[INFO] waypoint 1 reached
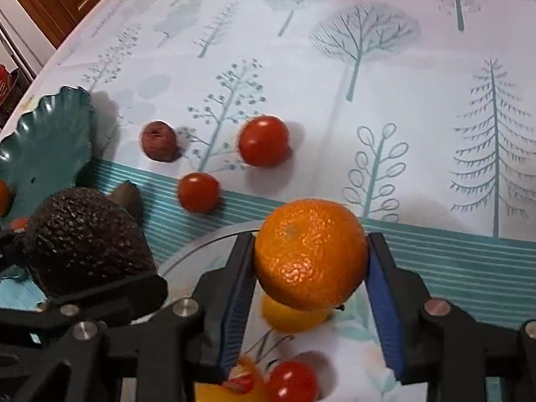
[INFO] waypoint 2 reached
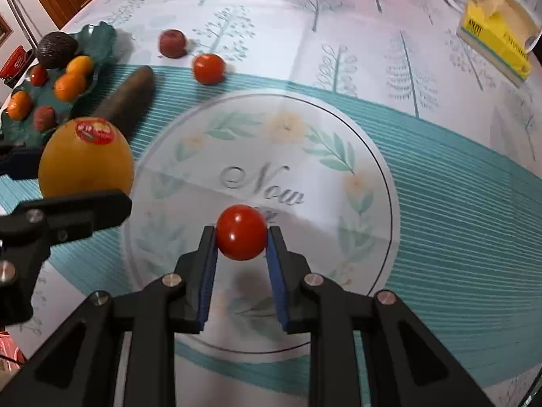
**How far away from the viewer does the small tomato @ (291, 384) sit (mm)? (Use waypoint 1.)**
It's 138 millimeters away.

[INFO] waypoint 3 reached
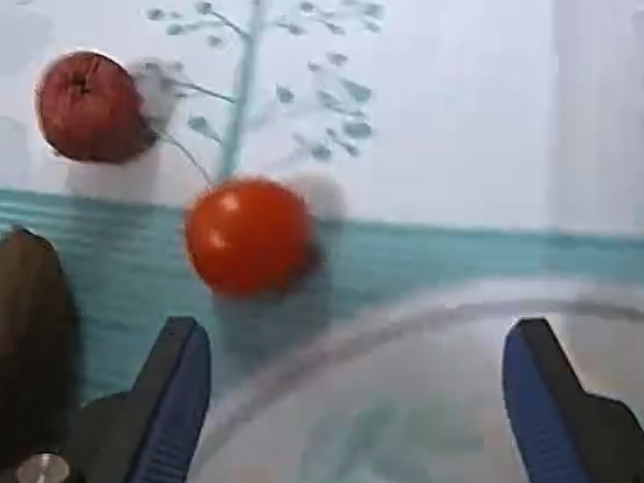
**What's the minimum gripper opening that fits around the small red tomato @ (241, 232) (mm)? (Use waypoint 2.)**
The small red tomato @ (241, 232): about 24 millimeters.

